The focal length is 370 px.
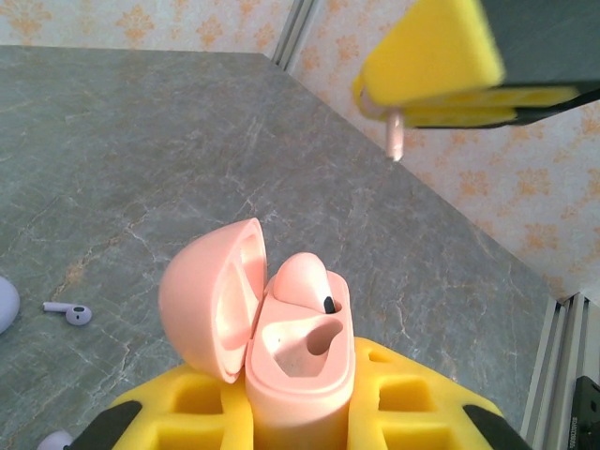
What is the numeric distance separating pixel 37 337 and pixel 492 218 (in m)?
0.682

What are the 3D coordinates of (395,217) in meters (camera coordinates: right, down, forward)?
(0.145, -0.011, 0.538)

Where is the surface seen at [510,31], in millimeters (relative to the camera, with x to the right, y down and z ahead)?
(57, -52, 97)

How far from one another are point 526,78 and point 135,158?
1.263 ft

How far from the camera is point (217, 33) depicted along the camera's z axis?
672mm

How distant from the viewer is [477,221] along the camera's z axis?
0.683 meters

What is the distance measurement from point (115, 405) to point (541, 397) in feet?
1.613

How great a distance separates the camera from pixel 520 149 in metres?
0.605

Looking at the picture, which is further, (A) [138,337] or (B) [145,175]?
(B) [145,175]

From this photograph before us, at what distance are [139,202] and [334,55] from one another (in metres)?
0.571

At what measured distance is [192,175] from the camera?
0.420 metres

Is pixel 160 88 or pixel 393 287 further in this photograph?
pixel 160 88

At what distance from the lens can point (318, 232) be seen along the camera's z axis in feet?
1.446

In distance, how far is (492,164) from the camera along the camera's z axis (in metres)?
0.639

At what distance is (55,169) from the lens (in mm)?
346

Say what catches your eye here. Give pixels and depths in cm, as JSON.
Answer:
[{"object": "open salmon-pink charging case", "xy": [302, 370], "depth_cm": 7.2}, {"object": "black block", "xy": [583, 414], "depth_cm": 39.7}]

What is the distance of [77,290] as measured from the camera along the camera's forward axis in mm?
275

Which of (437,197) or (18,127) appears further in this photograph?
(437,197)
